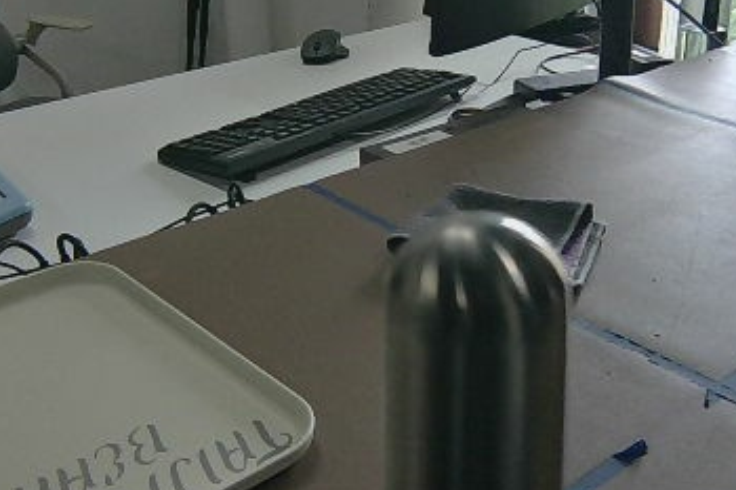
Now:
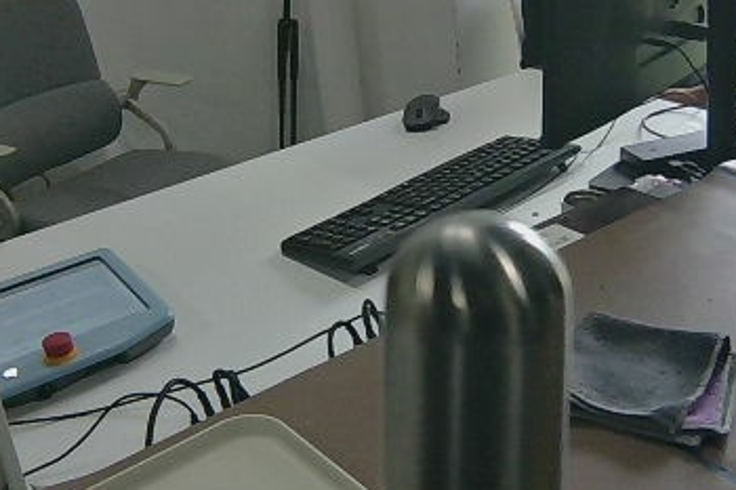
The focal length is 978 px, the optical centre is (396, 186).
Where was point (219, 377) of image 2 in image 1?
[63, 241]
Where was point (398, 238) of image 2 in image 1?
[279, 147]
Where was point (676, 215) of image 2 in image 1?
[555, 119]
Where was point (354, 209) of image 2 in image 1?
[239, 122]
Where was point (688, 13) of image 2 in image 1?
out of view
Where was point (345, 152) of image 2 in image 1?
[238, 78]
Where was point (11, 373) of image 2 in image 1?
out of view
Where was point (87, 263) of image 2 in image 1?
out of view
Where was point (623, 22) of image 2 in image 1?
out of view
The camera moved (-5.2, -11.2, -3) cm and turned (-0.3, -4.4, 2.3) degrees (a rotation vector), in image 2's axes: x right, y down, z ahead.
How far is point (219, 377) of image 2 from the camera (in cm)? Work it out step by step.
Match in image 1: (63, 241)
Lens distortion: small
With the camera's turn undone = (63, 241) rotated by (0.3, 4.4, -2.3) degrees = (147, 246)
Parallax in y = 246 - 377 = -131 px
Pixels from centre = 246 - 186 = 60 px
Depth = (focal length * move down - pixels from centre * move ahead) / parallax = (978 * (-11.2) - 60 * (-3)) / (-131) = (-10953.6 - (-180)) / (-131) = -10773.6 / (-131) = 82.2 cm
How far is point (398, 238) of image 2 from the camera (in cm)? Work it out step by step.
Match in image 1: (279, 147)
Lens distortion: small
With the camera's turn undone = (279, 147) rotated by (0.3, 4.4, -2.3) degrees = (353, 145)
Parallax in y = 145 - 238 = -93 px
Pixels from centre = 145 - 186 = -41 px
Depth = (focal length * move down - pixels from centre * move ahead) / parallax = (978 * (-11.2) - (-41) * (-3)) / (-93) = (-10953.6 - 123) / (-93) = -11076.6 / (-93) = 119.1 cm
